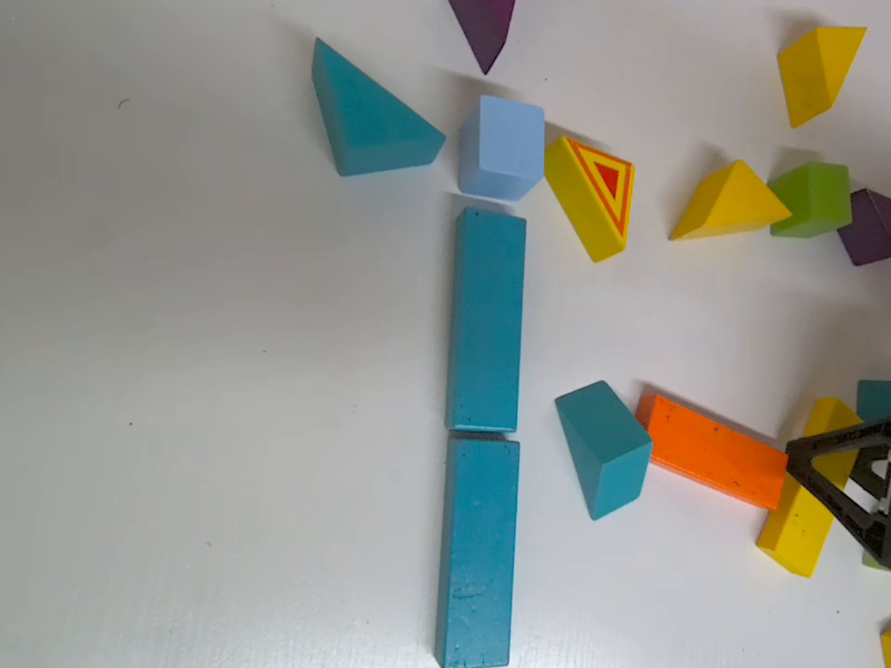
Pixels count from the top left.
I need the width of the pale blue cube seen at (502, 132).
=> I'd put it at 3.5 centimetres.
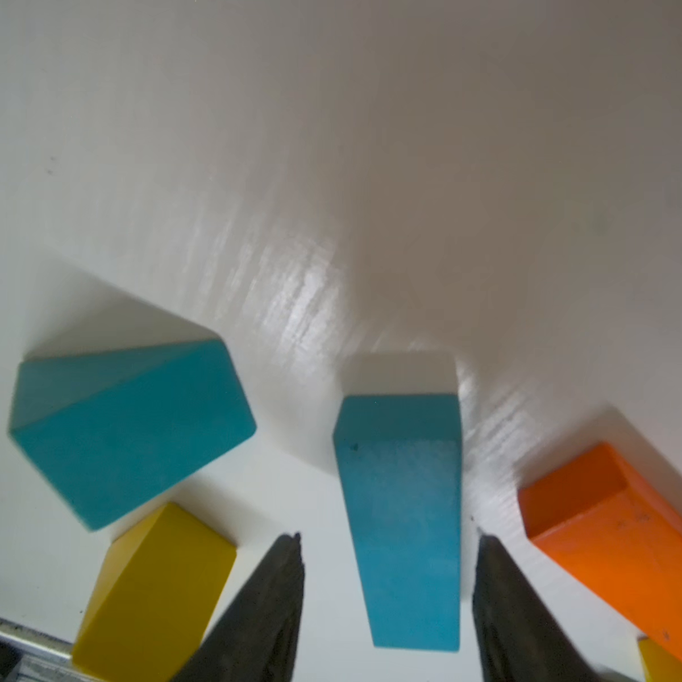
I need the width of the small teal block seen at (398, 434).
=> I'd put it at 2.7 centimetres.
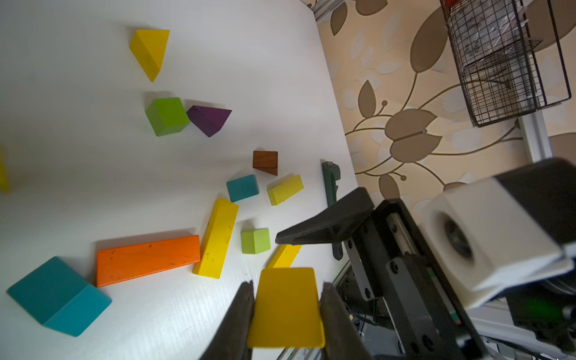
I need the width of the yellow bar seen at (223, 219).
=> I'd put it at 3.2 centimetres.
